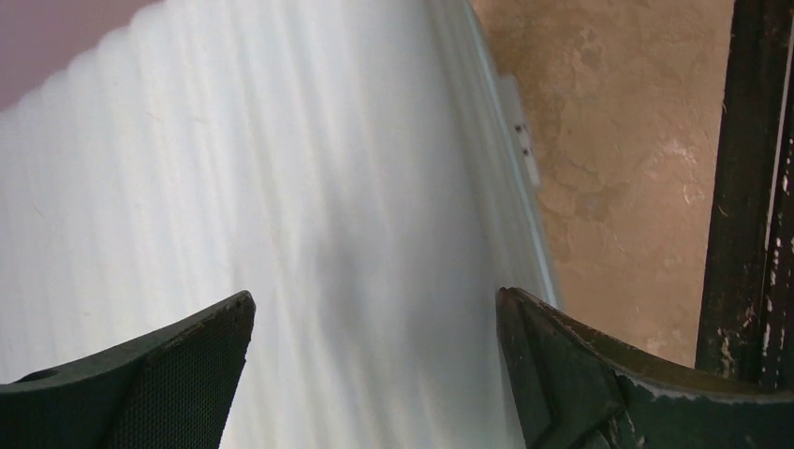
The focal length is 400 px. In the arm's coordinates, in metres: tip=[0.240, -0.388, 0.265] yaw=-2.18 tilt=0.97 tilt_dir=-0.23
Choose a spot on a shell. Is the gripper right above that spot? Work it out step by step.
Shell: at (234, 187)
Spot straight below the gripper: (400, 290)
Offset right in the picture ≈ -0.092 m
Offset up in the picture ≈ 0.046 m
Picture right, in the arm's axes = (cos(yaw), sin(yaw)) = (cos(-2.18), sin(-2.18)) = (-0.572, -0.820)
Picture up, in the arm's axes = (-sin(yaw), cos(yaw)) = (0.820, -0.572)
Move = offset right · picture right + offset up · picture up = -0.092 · (-0.572, -0.820) + 0.046 · (0.820, -0.572) = (0.090, 0.049) m
Goal = tip + move = (0.240, -0.388) + (0.090, 0.049) = (0.330, -0.339) m
Length of the move = √(0.090² + 0.049²) = 0.102 m
Lined up (within 0.02 m)? 0.102 ≥ 0.02, so no
